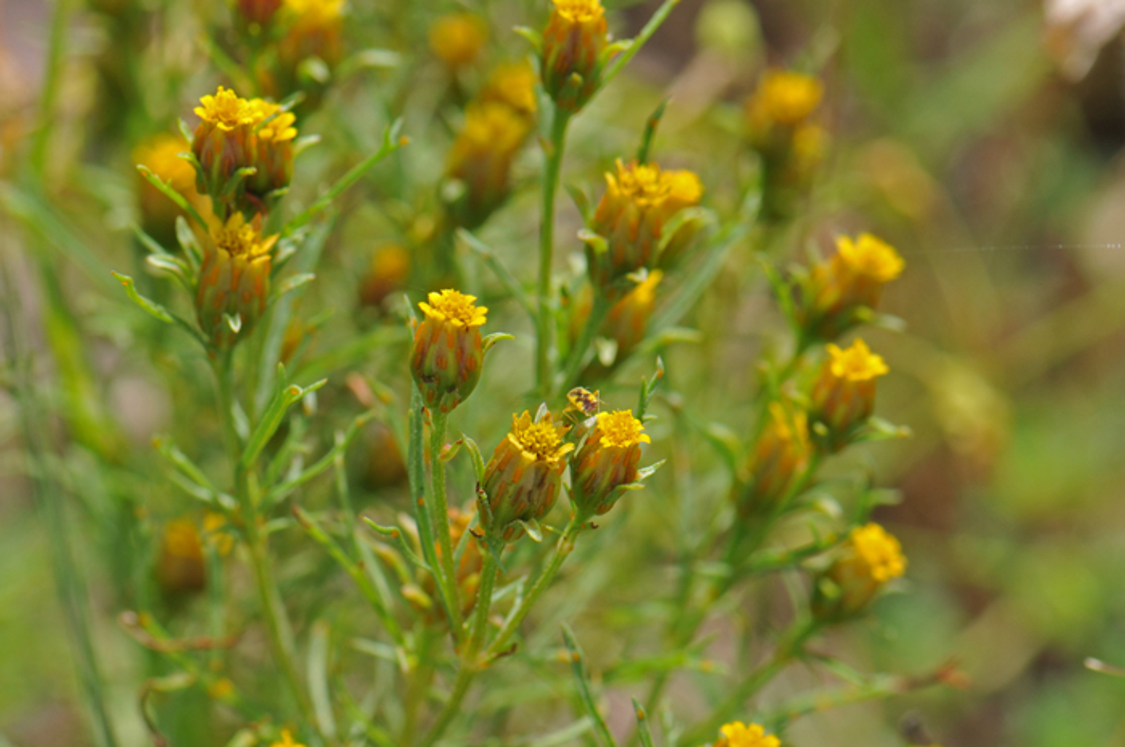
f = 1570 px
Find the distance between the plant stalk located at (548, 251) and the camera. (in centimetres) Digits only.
15.9
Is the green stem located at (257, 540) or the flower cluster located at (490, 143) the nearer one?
green stem
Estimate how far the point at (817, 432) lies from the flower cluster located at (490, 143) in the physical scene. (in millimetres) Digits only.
53
